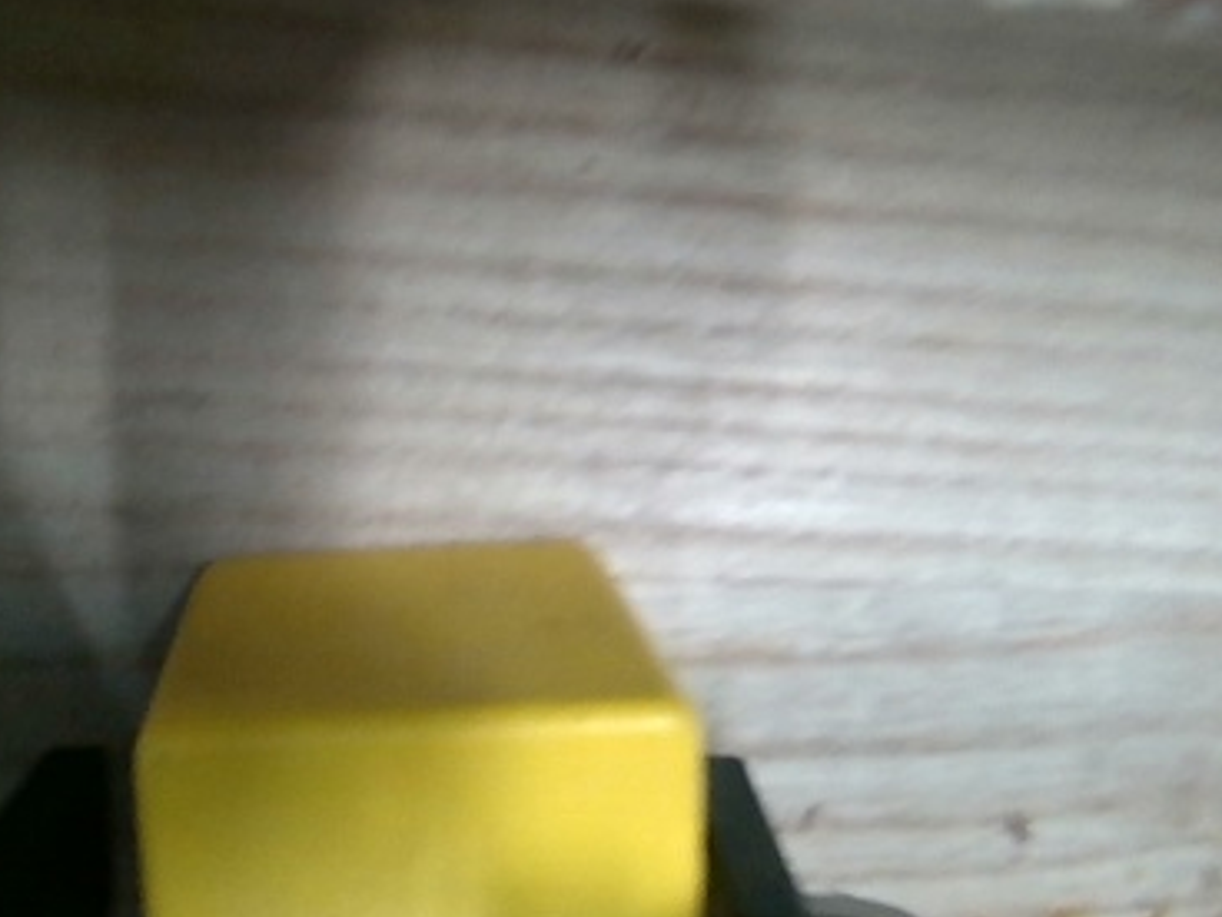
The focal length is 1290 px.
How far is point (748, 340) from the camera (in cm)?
15.9
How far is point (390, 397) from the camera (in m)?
0.154
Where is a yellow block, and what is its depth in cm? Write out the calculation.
Pixel: (420, 762)
Edge pixels: (141, 840), (702, 840)
Size in pixels = 702 - 141 = 561 px
True size ≈ 5.1 cm
Distance from the camera = focal length · true size / size in pixels = 1290 · 5.1 / 561 = 11.7 cm
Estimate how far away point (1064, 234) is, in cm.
16.2
